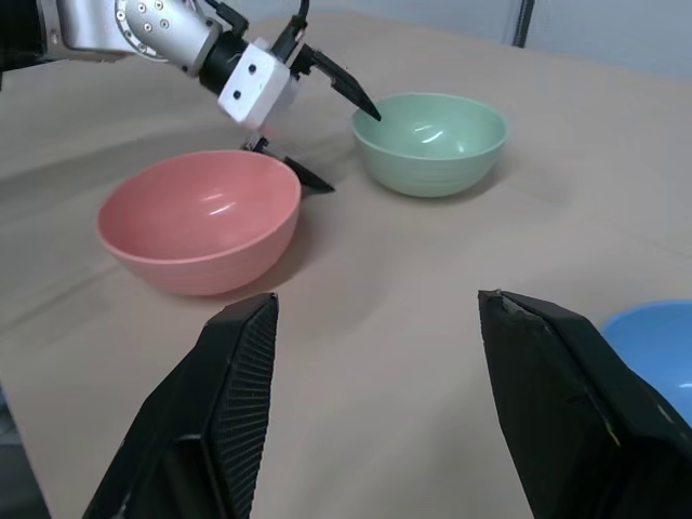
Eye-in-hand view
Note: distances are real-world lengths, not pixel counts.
### Please compute the straight-line distance between the spot at pixel 227,324 and the spot at pixel 212,180.
That's roughly 28.5 centimeters.

### distance the spot at pixel 681,258 and the spot at pixel 255,77
Estimated: 33.8 centimeters.

### depth from camera for the spot at pixel 387,104
I'd say 40.5 centimeters.

### Can you tell how far the spot at pixel 227,324 is from the camera?
Maybe 7.7 centimeters.

### Less than 20 centimeters between the lens and the spot at pixel 256,255? Return a boolean.
False

